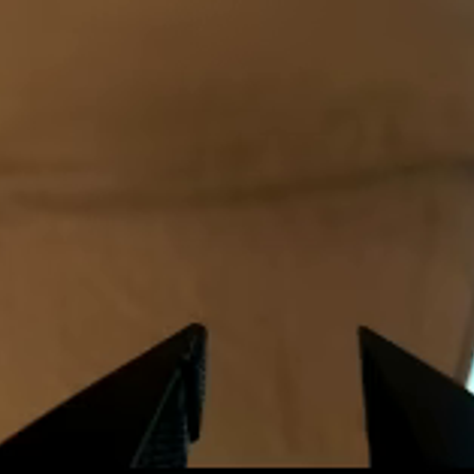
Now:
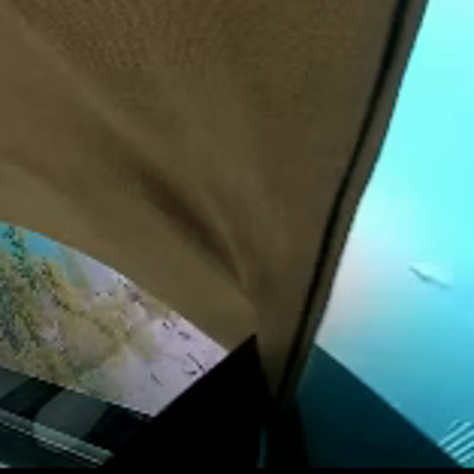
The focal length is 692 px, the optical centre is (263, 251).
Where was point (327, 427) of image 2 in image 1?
on the gripper
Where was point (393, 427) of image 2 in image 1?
on the gripper
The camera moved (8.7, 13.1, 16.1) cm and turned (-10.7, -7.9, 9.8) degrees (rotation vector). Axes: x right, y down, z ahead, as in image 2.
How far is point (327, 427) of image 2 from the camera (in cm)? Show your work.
Same point in image 1: it moves with the camera, so can't triangulate
Depth ≈ 11.1 cm
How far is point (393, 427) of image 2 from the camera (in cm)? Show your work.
Same point in image 1: it moves with the camera, so can't triangulate
Depth ≈ 11.2 cm
